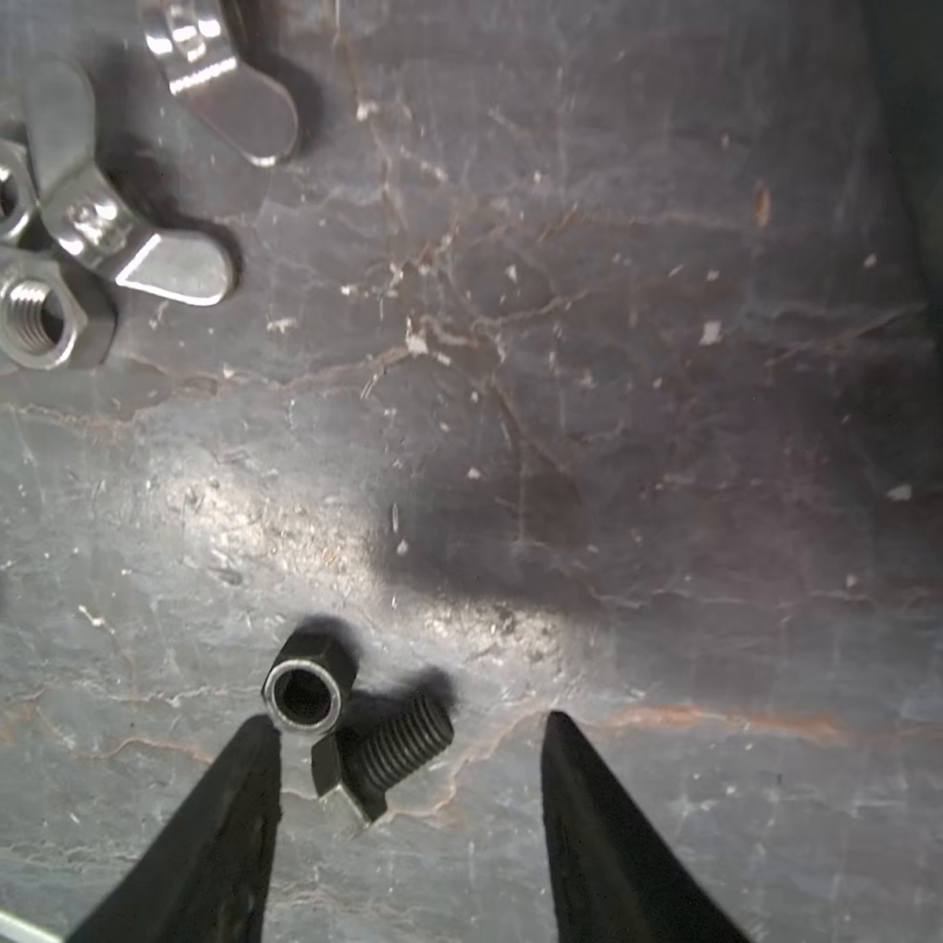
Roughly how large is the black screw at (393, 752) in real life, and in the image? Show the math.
Real size ≈ 2.7 cm
Edges: (356, 784), (444, 710)
Size in the image = √((444 − 356)² + (784 − 710)²) = 115 px
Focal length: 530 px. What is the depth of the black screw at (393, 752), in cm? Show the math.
Depth = focal length × real size ÷ size in the image = 530 × 2.7 ÷ 115 = 12.4 cm
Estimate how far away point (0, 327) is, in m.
0.124
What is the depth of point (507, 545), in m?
0.130
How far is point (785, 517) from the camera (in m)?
0.119
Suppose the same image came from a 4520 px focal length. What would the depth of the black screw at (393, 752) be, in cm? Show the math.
Depth = focal length × real size ÷ size in the image = 4520 × 2.7 ÷ 115 = 106.1 cm
